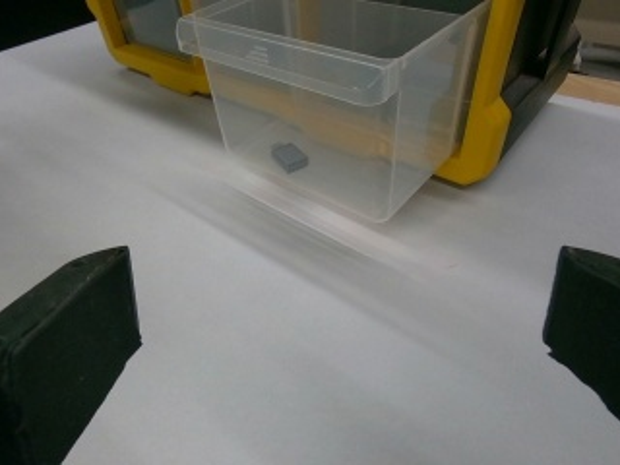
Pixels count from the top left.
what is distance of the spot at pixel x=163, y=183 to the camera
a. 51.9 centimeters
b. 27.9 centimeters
b
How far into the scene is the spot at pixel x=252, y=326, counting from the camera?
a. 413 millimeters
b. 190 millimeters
b
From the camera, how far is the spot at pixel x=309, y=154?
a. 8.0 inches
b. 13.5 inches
a
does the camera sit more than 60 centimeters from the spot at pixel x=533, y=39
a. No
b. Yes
a
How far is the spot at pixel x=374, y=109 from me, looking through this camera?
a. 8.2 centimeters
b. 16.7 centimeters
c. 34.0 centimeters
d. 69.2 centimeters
b
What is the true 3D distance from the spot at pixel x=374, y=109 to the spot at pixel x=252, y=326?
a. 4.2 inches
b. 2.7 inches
a
